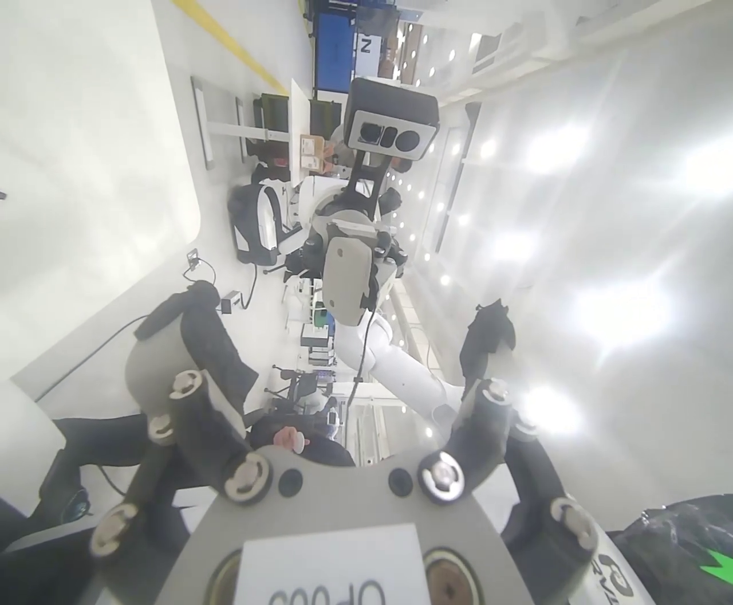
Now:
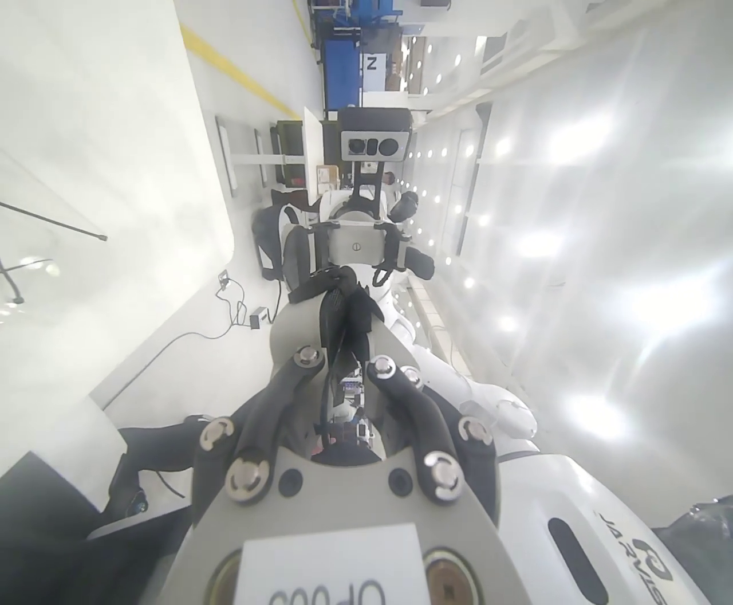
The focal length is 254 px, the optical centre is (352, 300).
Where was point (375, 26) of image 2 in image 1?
[372, 5]
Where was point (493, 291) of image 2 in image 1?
[468, 290]
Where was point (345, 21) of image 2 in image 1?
out of view
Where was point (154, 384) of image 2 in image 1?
[106, 370]
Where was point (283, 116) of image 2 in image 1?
[269, 88]
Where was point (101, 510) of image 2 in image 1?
[28, 514]
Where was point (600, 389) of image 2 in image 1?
[559, 390]
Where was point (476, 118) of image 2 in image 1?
[464, 117]
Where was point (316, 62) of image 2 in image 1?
[308, 34]
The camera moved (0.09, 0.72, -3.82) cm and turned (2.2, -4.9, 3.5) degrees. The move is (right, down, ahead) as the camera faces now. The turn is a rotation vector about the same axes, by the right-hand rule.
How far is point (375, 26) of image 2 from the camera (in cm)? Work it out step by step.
In image 1: (372, 5)
Lens distortion: small
Without the rotation = (372, 5) rotated by (-2.2, 4.9, -3.5) degrees = (376, 24)
Disparity in y = 24 - 26 = -2 px, too small to triangulate
Depth: about 428.0 cm
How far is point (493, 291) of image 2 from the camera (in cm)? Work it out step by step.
In image 1: (468, 290)
Lens distortion: small
Without the rotation = (468, 290) rotated by (-2.2, 4.9, -3.5) degrees = (495, 291)
Disparity in x = 495 - 493 = 2 px, too small to triangulate
Depth: about 496.5 cm
